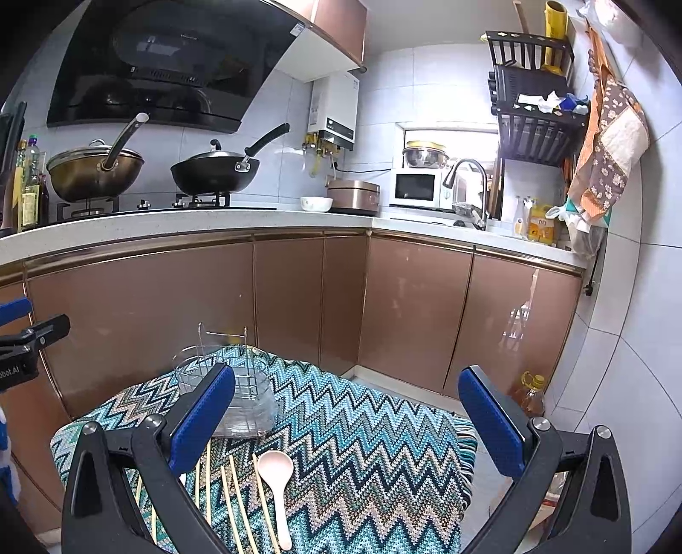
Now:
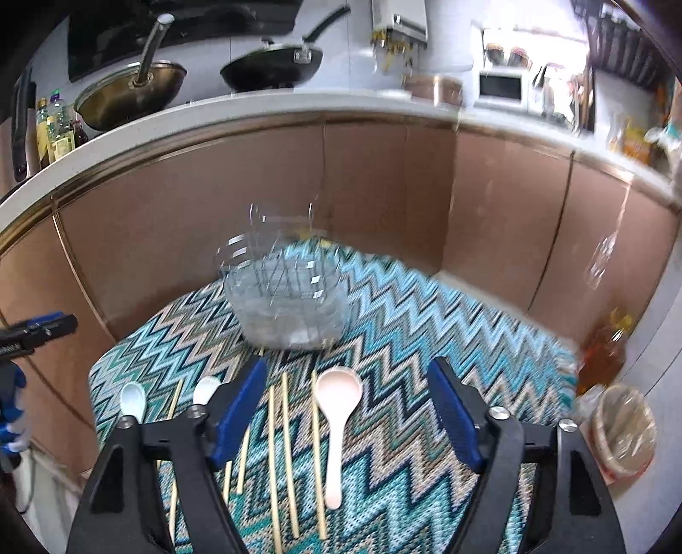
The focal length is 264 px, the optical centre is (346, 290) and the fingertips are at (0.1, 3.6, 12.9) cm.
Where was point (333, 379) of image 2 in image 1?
[271, 458]
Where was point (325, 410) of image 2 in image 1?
[266, 481]
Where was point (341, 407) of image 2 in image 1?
[279, 478]
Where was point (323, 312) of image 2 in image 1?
[258, 409]
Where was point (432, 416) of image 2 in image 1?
[351, 480]
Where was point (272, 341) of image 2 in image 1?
[218, 432]
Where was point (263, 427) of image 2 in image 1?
[220, 496]
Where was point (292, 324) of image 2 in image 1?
[234, 418]
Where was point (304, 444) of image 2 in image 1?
[255, 506]
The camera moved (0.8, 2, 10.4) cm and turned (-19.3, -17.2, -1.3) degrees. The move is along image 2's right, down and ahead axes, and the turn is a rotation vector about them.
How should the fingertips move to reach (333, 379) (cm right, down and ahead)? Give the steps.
In image 1: (271, 458)
Lens distortion: too large to triangulate
Depth ≈ 27.2 cm
Right of the camera ≈ -1.4 cm
Down from the camera ≈ 9.6 cm
From the fingertips = (right, down, depth) − fingertips = (-1.4, 9.6, 27.2) − (0.1, 3.6, 12.9) = (-1.5, 6.0, 14.3) cm
Between the fingers? no
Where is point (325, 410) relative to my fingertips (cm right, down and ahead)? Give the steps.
In image 1: (266, 481)
Lens distortion: too large to triangulate
Depth ≈ 25.4 cm
Right of the camera ≈ -2.3 cm
Down from the camera ≈ 12.5 cm
From the fingertips = (right, down, depth) − fingertips = (-2.3, 12.5, 25.4) − (0.1, 3.6, 12.9) = (-2.4, 8.9, 12.5) cm
Between the fingers? no
